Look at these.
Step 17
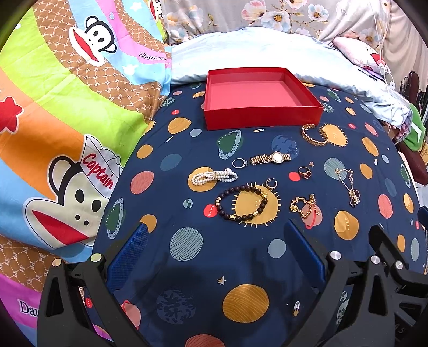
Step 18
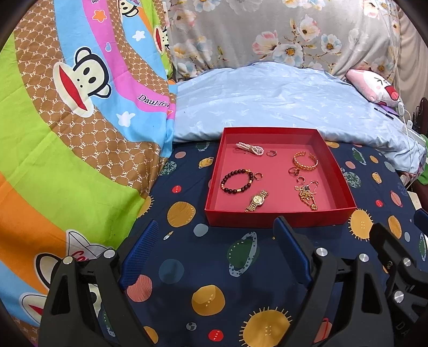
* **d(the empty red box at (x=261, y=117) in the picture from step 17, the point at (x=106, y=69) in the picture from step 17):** 43.0 cm.
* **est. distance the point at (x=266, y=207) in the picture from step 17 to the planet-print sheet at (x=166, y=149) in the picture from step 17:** 21.0 cm.
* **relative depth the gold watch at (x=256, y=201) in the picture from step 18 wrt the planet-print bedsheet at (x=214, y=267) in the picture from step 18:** 6.5 cm.
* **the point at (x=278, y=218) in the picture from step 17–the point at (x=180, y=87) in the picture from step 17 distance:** 48.6 cm.
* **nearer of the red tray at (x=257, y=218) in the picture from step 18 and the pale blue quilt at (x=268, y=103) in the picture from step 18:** The red tray.
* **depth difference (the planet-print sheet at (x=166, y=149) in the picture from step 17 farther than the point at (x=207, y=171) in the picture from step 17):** 4.5 cm.
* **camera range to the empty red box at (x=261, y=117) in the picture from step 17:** 28.6 cm.
